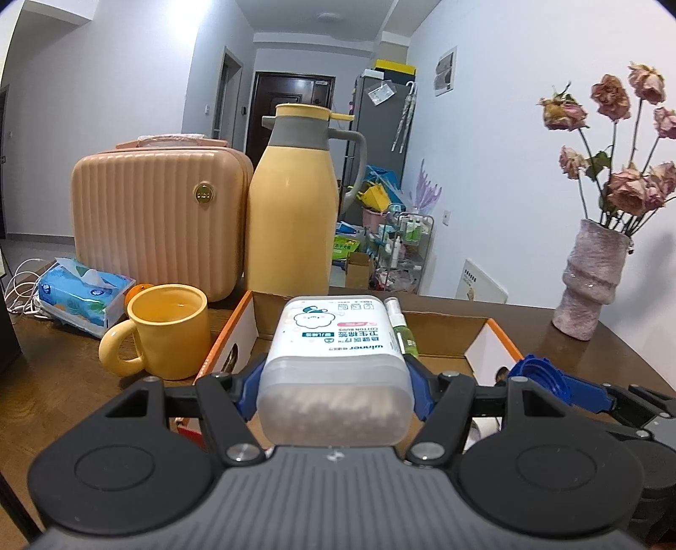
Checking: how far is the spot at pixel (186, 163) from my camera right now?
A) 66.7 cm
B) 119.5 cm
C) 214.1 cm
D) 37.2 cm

D

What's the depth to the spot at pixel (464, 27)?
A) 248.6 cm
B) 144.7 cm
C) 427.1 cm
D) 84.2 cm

B

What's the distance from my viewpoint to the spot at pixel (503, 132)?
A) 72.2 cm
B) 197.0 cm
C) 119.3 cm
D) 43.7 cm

C

